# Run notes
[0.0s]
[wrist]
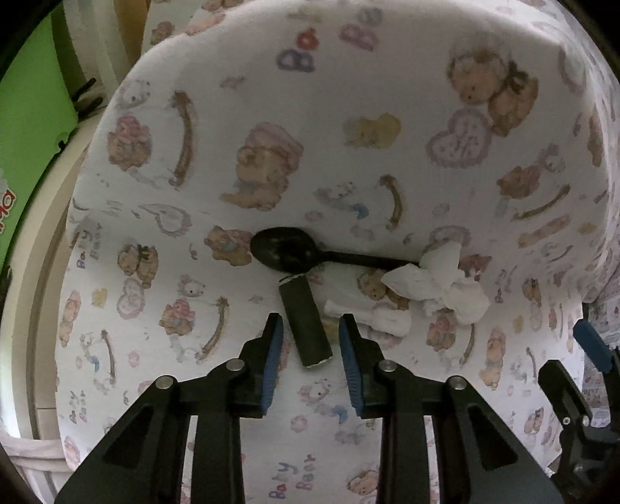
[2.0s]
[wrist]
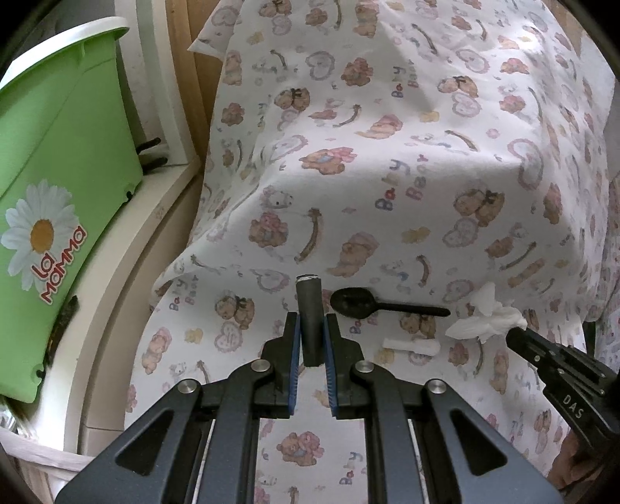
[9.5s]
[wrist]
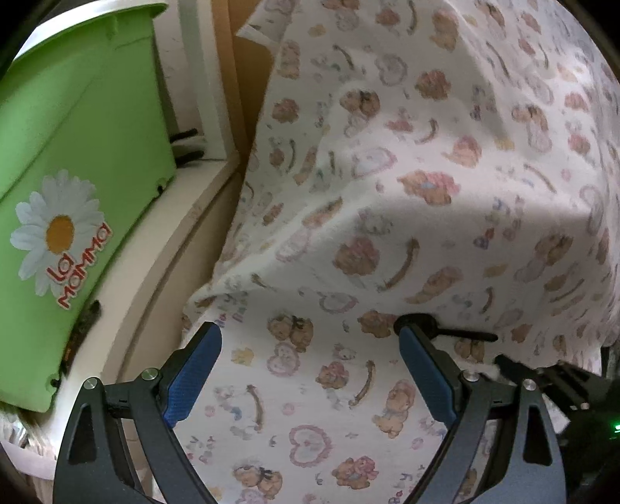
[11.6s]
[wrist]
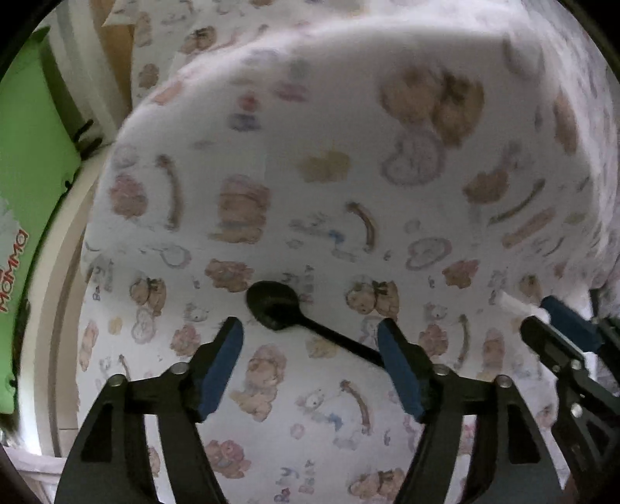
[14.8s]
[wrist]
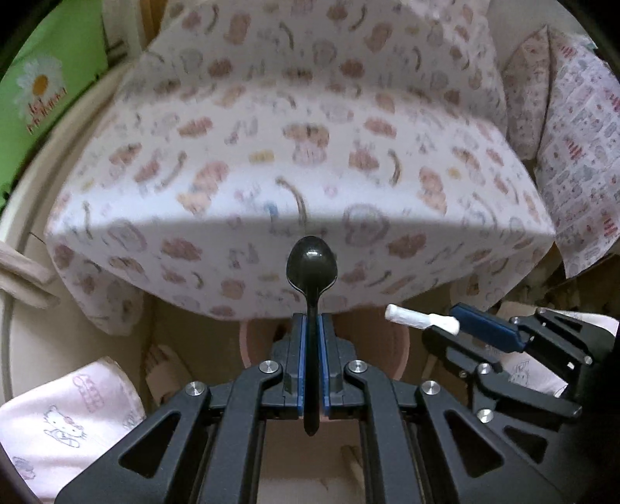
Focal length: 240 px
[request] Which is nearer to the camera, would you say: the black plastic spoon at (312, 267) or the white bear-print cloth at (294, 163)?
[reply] the black plastic spoon
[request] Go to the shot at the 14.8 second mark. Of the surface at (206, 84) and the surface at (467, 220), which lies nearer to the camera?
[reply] the surface at (467, 220)
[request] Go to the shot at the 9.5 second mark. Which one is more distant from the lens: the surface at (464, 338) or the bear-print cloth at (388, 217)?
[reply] the surface at (464, 338)
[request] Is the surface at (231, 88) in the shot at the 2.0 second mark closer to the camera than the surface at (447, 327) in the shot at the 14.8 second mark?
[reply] no
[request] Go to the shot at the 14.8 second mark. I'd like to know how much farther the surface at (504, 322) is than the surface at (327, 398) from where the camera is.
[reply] roughly 38 millimetres
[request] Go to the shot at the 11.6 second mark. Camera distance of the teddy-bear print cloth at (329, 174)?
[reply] roughly 85 millimetres
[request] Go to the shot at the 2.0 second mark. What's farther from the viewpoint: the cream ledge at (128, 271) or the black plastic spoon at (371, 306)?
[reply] the cream ledge
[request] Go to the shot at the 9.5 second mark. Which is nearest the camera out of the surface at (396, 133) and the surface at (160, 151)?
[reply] the surface at (396, 133)
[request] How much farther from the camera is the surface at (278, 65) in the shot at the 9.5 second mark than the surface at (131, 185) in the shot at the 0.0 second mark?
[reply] 111 millimetres
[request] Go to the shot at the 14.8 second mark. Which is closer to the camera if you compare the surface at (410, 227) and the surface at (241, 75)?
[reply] the surface at (410, 227)
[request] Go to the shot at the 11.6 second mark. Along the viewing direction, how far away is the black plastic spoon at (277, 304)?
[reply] roughly 146 millimetres
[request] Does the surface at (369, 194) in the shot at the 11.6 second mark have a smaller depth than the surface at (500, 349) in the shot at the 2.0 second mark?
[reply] yes
